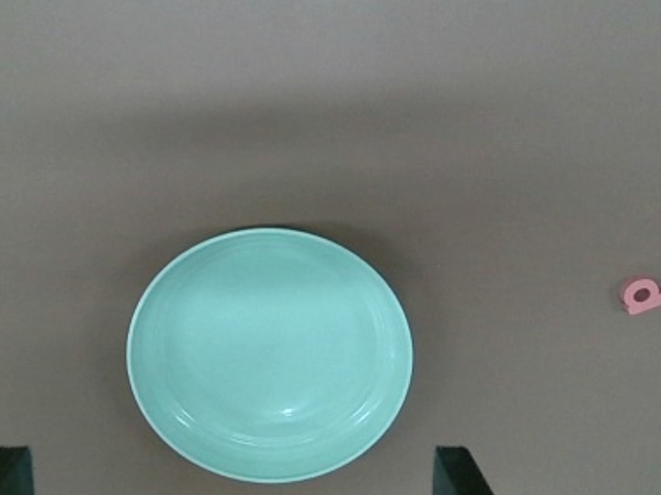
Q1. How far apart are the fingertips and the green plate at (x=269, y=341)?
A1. Around 13.0 in, I'd say.

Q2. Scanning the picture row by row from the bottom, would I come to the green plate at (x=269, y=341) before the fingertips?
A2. No.

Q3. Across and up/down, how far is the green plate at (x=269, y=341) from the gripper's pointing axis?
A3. You'd move 0.2 in right and 2.6 in down.

